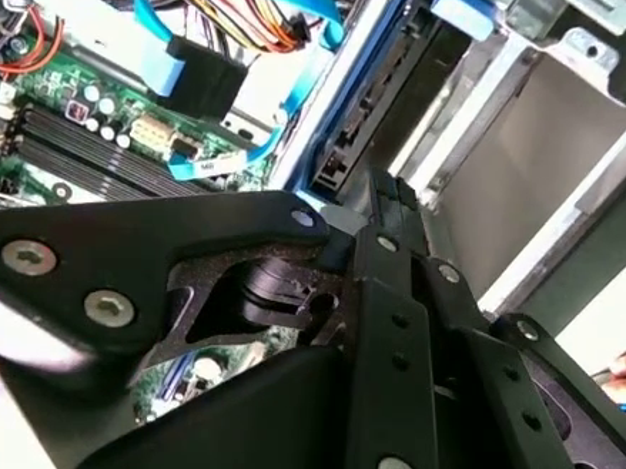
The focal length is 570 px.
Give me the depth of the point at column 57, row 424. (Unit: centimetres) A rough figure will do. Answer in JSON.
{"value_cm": 7}
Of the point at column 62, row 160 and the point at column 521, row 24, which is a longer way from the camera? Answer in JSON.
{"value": "point at column 62, row 160"}
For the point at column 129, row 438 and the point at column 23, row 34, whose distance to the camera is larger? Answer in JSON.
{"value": "point at column 23, row 34"}
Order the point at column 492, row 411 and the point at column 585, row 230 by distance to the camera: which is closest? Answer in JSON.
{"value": "point at column 492, row 411"}
